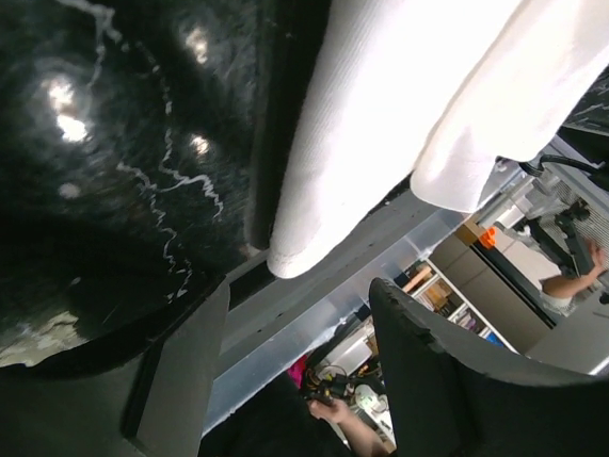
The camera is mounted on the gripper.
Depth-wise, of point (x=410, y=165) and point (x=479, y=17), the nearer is point (x=479, y=17).
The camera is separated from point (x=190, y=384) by 111mm.
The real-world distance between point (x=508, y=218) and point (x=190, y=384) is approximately 1462mm.
